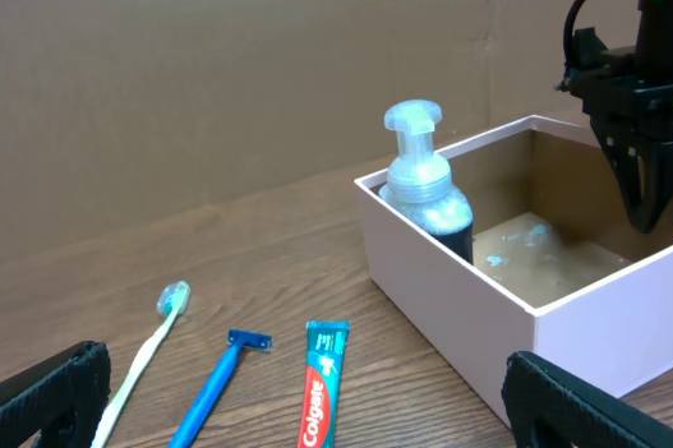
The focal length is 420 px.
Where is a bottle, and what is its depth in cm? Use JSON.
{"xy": [419, 192], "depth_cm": 26.8}
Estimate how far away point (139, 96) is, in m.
0.528
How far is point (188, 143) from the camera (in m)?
0.567
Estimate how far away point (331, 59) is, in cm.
55.0
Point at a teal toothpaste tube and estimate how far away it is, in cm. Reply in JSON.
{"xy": [327, 333], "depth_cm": 33.1}
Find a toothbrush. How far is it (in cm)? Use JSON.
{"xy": [174, 296], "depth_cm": 41.5}
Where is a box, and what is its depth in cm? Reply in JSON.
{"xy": [572, 305], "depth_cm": 18.7}
